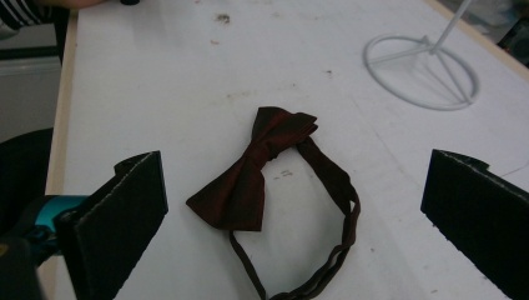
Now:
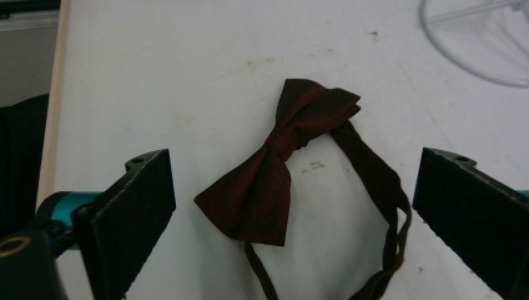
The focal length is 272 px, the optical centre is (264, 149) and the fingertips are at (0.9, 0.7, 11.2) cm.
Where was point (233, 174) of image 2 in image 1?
[218, 180]
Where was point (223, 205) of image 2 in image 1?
[211, 204]
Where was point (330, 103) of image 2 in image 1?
[294, 123]
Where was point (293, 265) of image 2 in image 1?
[269, 252]
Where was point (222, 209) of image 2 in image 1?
[210, 207]
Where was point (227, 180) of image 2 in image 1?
[213, 185]
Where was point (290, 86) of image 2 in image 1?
[262, 112]
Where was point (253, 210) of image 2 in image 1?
[235, 205]
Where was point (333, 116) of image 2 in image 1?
[297, 132]
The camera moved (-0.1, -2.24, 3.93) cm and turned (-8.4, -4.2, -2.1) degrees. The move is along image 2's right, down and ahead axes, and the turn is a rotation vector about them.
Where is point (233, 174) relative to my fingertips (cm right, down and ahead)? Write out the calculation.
Same point in image 1: (218, 180)
Lens distortion: small
Without the rotation = (218, 180) rotated by (8.4, 4.2, 2.1) degrees = (238, 139)
Disparity in y = 139 - 174 = -35 px
Pixels from centre = 139 - 149 = -10 px
Depth = (focal length * move down - pixels from centre * move ahead) / disparity = (272 * (-2.24) - (-10) * 3.93) / (-35) = (-609.28 - (-39.3)) / (-35) = -569.98 / (-35) = 16.3 cm
Right of the camera = (x - centre x) * depth / focal length = (233 - 264) * 16.3 / 272 = -1.9 cm
Down from the camera = (y - centre y) * depth / focal length = (174 - 149) * 16.3 / 272 = 1.5 cm
From the fingertips = (right, down, depth) - fingertips = (-1.9, 1.5, 16.3) - (0.9, 0.7, 11.2) = (-2.8, 0.8, 5.1) cm
Would closing now pinch that exact spot? no
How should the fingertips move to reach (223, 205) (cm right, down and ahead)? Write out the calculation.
Same point in image 1: (211, 204)
Lens distortion: small
Without the rotation = (211, 204) rotated by (8.4, 4.2, 2.1) degrees = (231, 161)
Disparity in y = 161 - 205 = -44 px
Pixels from centre = 161 - 149 = 12 px
Depth = (focal length * move down - pixels from centre * move ahead) / disparity = (272 * (-2.24) - 12 * 3.93) / (-44) = (-609.28 - 47.16) / (-44) = -656.44 / (-44) = 14.9 cm
Right of the camera = (x - centre x) * depth / focal length = (223 - 264) * 14.9 / 272 = -2.2 cm
Down from the camera = (y - centre y) * depth / focal length = (205 - 149) * 14.9 / 272 = 3.1 cm
From the fingertips = (right, down, depth) - fingertips = (-2.2, 3.1, 14.9) - (0.9, 0.7, 11.2) = (-3.1, 2.4, 3.7) cm
Would closing now pinch that exact spot? no
